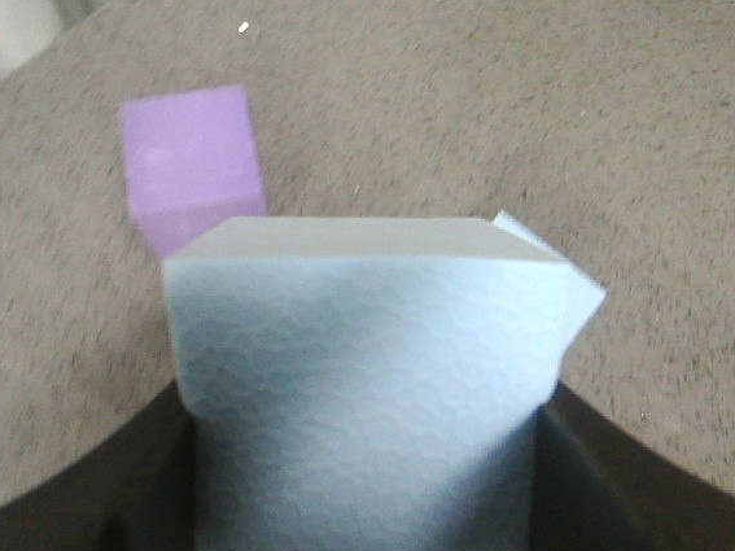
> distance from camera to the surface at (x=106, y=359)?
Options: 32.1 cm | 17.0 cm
32.1 cm
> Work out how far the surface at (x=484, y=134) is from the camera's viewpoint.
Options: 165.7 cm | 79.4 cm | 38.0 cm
38.0 cm
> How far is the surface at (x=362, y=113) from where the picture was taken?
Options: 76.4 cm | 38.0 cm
38.0 cm
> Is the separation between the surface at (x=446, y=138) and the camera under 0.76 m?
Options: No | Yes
Yes
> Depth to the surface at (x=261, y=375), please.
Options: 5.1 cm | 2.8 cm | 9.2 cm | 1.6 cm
9.2 cm
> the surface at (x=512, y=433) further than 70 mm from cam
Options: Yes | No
Yes
